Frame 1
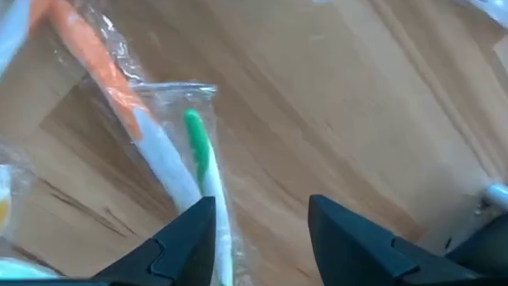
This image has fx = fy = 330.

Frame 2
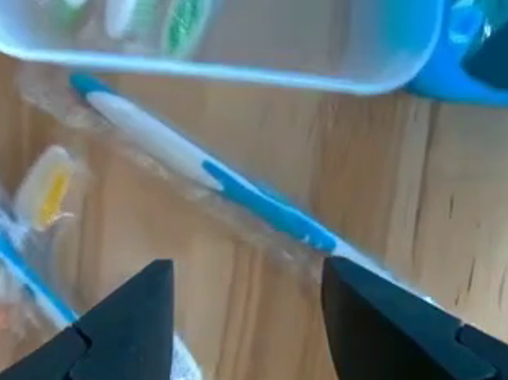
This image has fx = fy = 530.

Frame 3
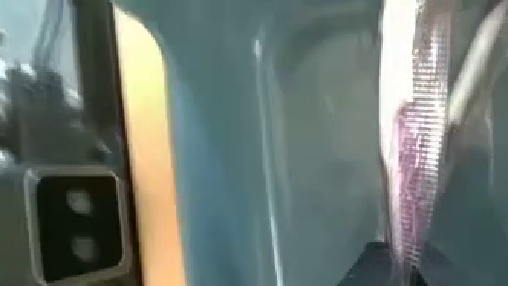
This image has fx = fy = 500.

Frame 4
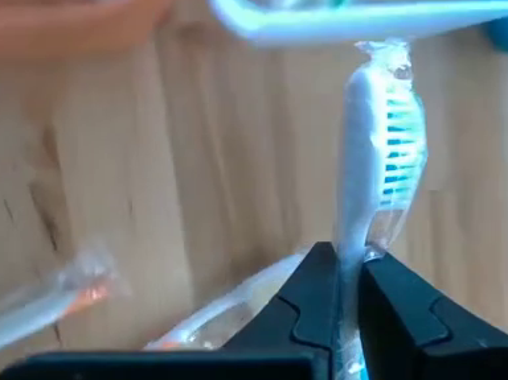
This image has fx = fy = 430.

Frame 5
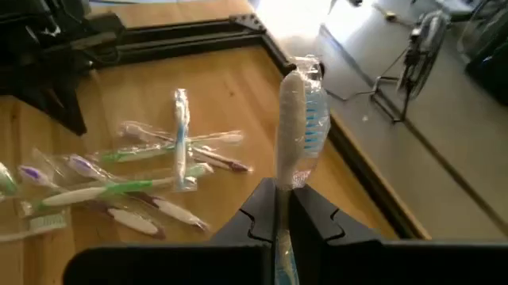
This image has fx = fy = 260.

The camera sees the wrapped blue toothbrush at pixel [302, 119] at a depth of 90 mm.
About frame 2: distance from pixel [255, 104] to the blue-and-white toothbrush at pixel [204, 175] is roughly 33 mm
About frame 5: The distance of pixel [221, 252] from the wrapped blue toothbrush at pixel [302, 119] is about 64 mm.
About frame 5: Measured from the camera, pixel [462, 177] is 1516 mm away.
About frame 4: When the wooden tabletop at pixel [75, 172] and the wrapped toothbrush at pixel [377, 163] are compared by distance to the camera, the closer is the wrapped toothbrush.
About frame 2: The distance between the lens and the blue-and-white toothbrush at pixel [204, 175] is 201 mm.
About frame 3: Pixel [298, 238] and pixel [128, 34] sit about 117 mm from each other.
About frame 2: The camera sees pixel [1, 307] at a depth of 197 mm.
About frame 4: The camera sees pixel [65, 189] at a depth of 184 mm.
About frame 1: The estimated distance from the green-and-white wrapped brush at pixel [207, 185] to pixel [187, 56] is 56 mm.
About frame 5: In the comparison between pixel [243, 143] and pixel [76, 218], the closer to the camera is pixel [76, 218].
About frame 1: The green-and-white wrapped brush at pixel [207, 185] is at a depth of 144 mm.
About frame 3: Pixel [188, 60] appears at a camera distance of 174 mm.
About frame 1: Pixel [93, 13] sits 117 mm from the camera.
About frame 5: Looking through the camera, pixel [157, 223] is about 295 mm away.
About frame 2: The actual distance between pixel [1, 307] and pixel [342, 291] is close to 156 mm.
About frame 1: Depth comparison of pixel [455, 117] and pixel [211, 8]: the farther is pixel [455, 117].
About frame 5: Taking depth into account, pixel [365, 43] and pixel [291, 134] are 2459 mm apart.
